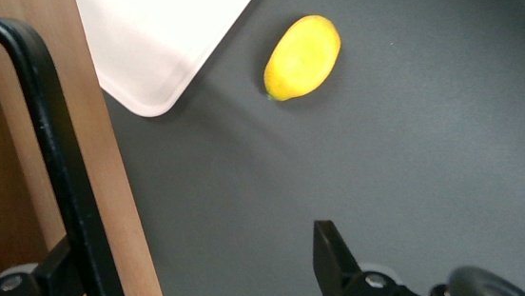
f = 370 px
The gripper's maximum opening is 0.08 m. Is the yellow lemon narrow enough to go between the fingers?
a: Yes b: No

a

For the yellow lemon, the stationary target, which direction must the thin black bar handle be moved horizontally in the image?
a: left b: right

b

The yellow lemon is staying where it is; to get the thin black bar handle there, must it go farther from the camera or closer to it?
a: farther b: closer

a

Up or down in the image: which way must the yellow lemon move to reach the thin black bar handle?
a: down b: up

a

